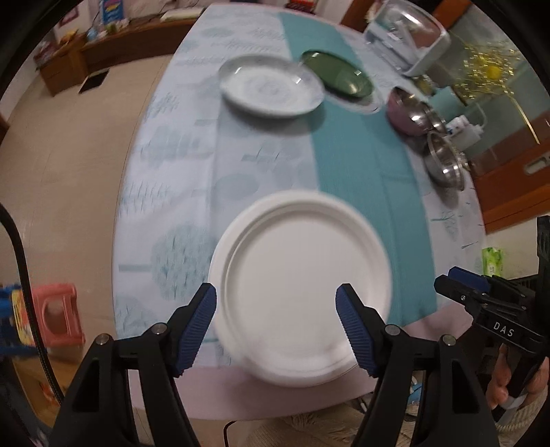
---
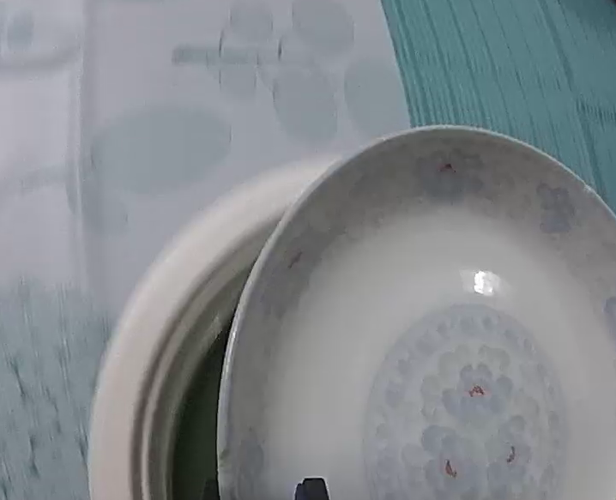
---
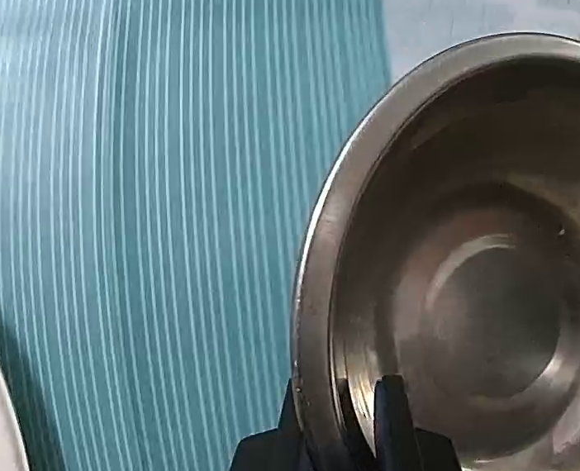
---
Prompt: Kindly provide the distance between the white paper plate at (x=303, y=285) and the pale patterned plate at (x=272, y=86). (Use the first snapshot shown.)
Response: roughly 30.6 cm

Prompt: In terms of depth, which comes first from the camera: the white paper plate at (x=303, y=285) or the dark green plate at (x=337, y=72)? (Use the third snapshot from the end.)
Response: Looks like the white paper plate.

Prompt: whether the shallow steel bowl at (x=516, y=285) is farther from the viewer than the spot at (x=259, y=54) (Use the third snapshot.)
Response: No

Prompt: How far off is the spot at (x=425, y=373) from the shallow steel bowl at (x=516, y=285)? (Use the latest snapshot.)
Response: Straight line: 3.9 cm.

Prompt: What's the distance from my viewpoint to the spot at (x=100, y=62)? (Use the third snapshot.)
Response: 17.5 cm from the camera.

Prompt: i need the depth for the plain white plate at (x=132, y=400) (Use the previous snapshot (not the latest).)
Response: 15.6 cm, roughly.

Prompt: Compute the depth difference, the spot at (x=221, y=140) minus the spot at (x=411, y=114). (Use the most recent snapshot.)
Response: Something like 7.9 cm.

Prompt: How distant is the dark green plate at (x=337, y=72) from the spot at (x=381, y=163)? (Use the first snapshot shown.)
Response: About 23.1 cm, straight-line.

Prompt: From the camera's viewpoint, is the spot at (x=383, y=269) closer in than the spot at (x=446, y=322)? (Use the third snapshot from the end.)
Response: Yes

